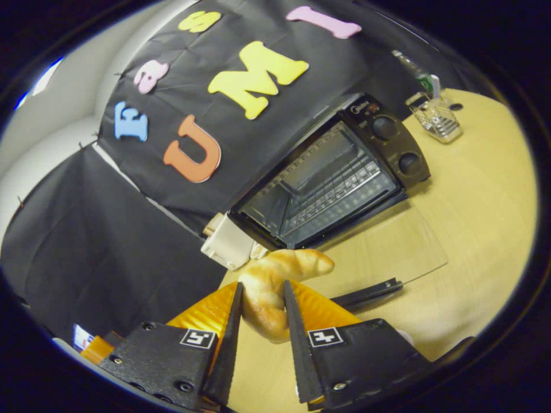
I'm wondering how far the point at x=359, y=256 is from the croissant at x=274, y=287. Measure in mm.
The estimated distance from the point at x=359, y=256 to the croissant at x=274, y=287 is 194 millimeters.
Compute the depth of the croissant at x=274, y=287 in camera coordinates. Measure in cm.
The croissant at x=274, y=287 is at a depth of 12.8 centimeters.
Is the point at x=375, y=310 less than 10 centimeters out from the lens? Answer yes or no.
No.
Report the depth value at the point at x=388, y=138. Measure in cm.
Looking through the camera, the point at x=388, y=138 is about 21.1 centimeters away.
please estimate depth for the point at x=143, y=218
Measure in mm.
From the lens, the point at x=143, y=218 is about 763 millimeters away.
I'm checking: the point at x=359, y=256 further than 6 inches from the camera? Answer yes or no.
Yes.
